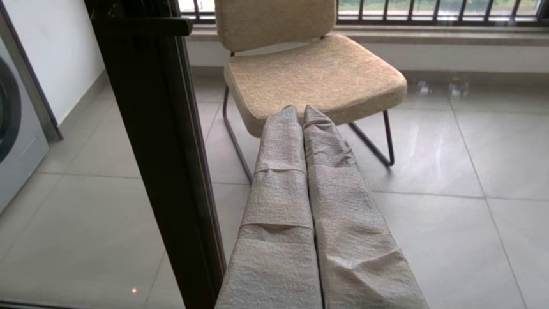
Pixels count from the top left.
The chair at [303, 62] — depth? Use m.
1.64 m
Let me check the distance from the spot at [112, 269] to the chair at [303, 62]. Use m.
1.03 m
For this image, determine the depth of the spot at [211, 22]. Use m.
2.11 m
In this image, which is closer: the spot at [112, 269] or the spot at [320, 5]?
The spot at [112, 269]
